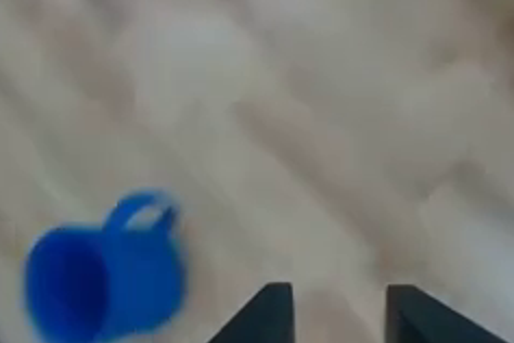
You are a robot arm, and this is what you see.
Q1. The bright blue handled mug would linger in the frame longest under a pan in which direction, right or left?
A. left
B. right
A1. A

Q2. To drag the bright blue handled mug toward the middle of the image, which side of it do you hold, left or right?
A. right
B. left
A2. A

